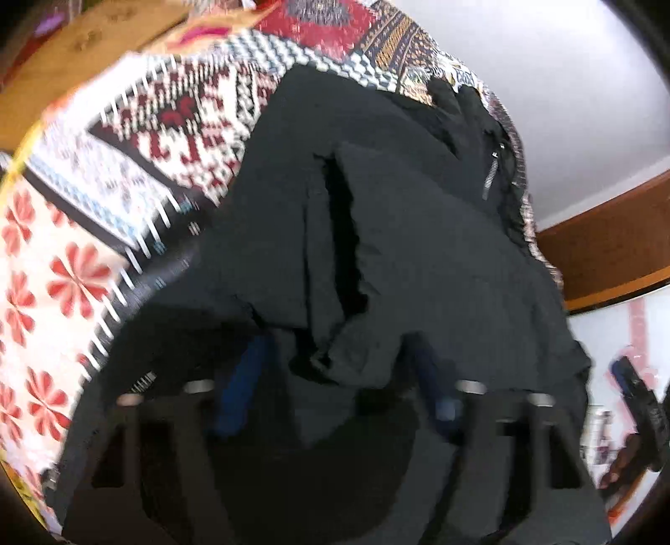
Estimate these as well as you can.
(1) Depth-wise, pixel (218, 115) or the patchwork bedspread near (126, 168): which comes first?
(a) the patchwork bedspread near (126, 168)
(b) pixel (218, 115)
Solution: (a) the patchwork bedspread near (126, 168)
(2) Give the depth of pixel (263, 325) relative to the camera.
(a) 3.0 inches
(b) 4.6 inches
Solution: (b) 4.6 inches
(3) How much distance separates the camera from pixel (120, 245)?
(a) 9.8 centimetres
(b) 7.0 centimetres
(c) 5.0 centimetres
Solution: (a) 9.8 centimetres
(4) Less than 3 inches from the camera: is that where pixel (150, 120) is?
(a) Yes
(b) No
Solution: (b) No
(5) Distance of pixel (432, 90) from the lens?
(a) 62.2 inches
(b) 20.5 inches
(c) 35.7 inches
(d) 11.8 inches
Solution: (d) 11.8 inches
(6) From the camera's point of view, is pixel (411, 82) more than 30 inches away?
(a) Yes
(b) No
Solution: (b) No
